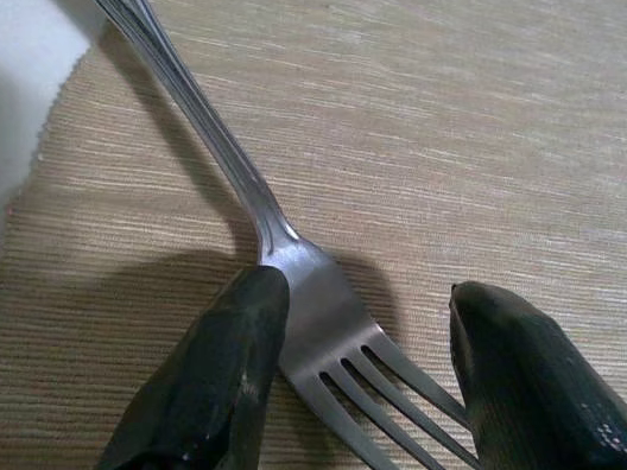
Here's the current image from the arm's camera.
(1) which one is more distant the spot at (360, 127) or the steel fork at (301, 310)
Solution: spot at (360, 127)
(2) Tell me how far it is between the spot at (30, 255) and the steel fork at (301, 310). Answer in inches.
Solution: 2.4
(3) How far is the spot at (362, 281) to the spot at (156, 103)? Answer in inches.
Solution: 3.0
(4) Who is nearer to the camera, the spot at (362, 281) or the spot at (381, 146)?
Solution: spot at (362, 281)
